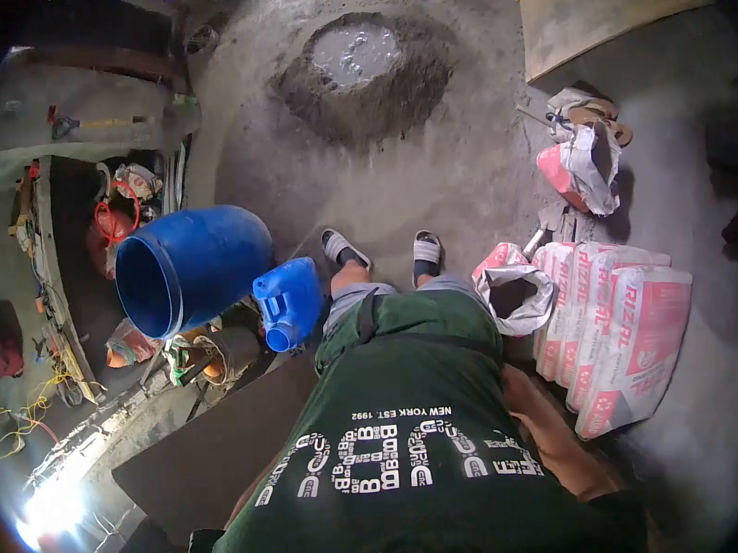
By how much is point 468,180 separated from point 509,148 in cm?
26.5

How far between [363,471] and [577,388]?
0.896 m

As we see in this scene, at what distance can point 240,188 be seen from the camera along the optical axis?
4.572 feet

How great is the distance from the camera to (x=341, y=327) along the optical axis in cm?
53.4

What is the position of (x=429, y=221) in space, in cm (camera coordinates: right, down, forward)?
(27.7, -25.1, 126.3)

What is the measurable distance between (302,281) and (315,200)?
1.371ft

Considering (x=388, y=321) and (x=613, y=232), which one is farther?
(x=613, y=232)

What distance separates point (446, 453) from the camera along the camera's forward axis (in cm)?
20.6

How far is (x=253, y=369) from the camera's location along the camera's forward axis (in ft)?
5.113

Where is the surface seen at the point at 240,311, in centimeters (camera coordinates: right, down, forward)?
(-75.7, 20.4, 153.5)

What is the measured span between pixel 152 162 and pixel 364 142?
1359 millimetres

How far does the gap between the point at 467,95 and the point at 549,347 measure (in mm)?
1152

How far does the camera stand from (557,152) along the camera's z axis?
909 mm

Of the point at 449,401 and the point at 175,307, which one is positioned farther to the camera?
the point at 175,307

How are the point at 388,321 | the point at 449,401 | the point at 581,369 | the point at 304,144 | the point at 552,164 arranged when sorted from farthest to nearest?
the point at 304,144 → the point at 552,164 → the point at 581,369 → the point at 388,321 → the point at 449,401

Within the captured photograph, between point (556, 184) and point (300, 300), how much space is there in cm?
122.2

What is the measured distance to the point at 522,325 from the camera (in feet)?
3.013

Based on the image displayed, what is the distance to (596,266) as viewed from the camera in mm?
657

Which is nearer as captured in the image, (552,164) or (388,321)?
(388,321)

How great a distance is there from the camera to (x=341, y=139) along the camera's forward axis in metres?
1.199

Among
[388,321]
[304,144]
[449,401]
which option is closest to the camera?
[449,401]

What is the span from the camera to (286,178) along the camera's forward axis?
1.335 m

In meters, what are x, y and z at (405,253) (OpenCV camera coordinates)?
(0.170, -0.108, 1.334)
